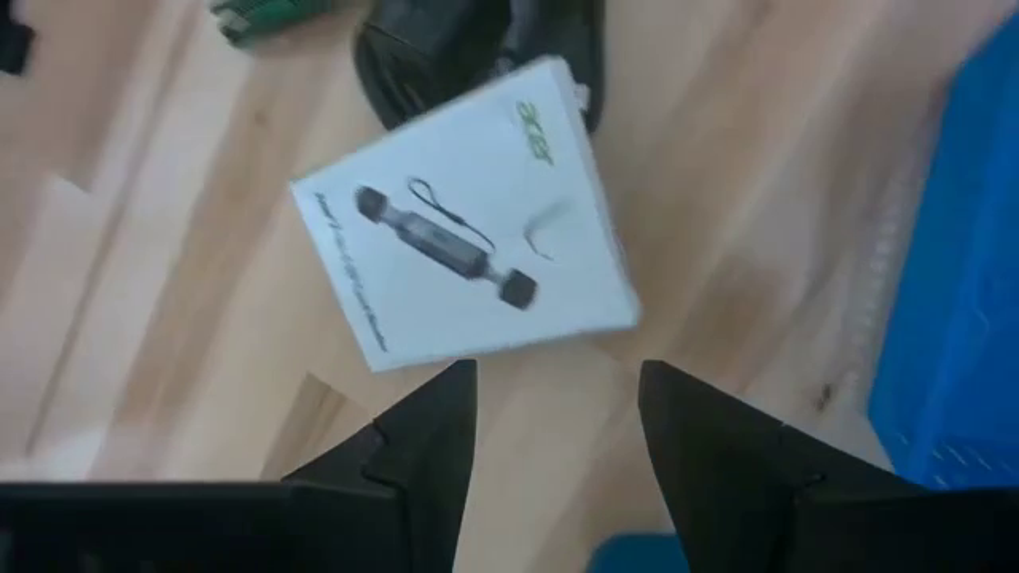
What's the minimum gripper opening that fits around the white Acer box? A rough figure will do. Write numbers in words.
Answer:
Eight centimetres
Find the depth of the white Acer box. A rough figure will do. Write numbers in words.
Answer:
Seventeen centimetres
How far apart are the small blue basket located at (946, 384) and the white Acer box located at (457, 222) in real space, point to point? A rough figure will do. Write numbers in words.
Answer:
Fifteen centimetres
